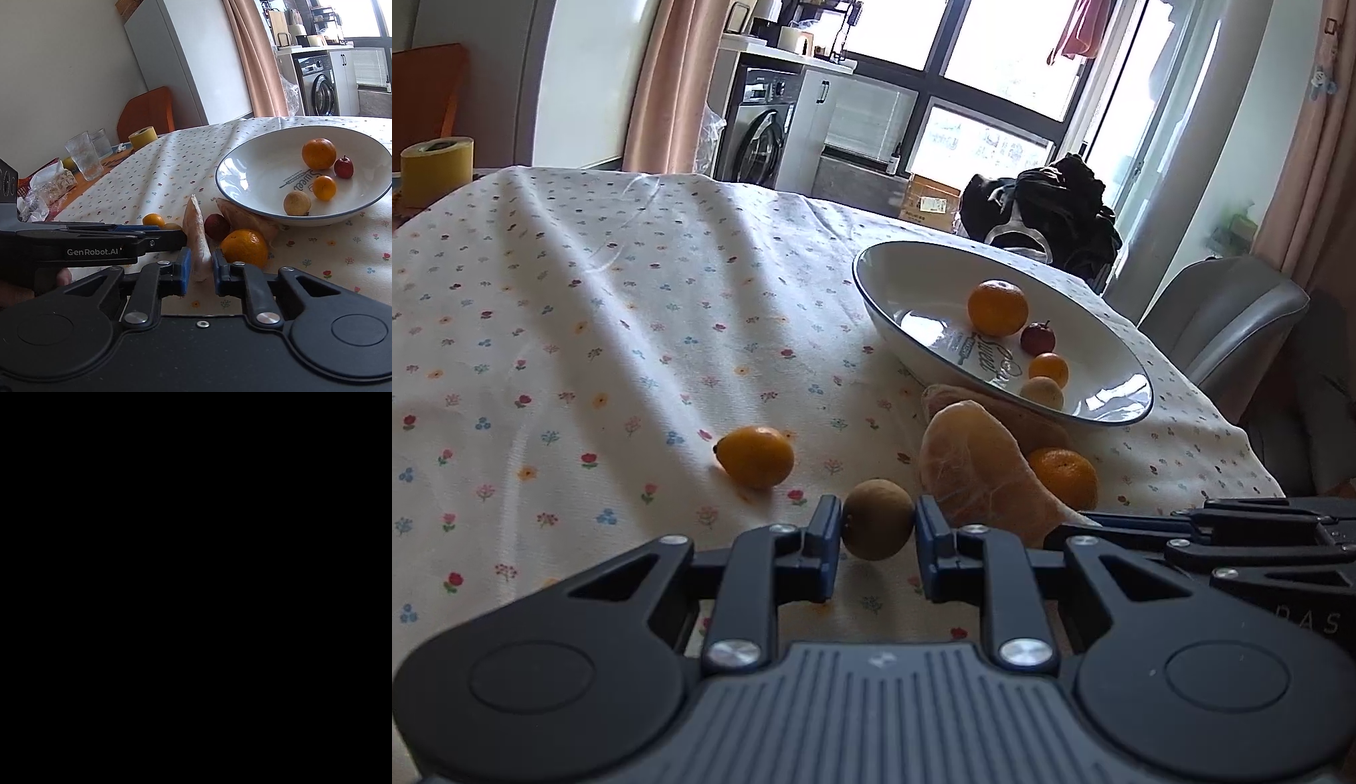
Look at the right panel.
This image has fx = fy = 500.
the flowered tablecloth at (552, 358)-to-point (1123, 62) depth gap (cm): 146.4
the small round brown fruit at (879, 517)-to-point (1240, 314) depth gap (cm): 78.3
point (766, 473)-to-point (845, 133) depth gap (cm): 247.1
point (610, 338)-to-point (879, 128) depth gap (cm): 242.2
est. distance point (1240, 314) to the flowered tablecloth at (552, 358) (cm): 126.6
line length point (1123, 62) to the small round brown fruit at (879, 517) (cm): 241.8
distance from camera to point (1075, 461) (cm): 20.3
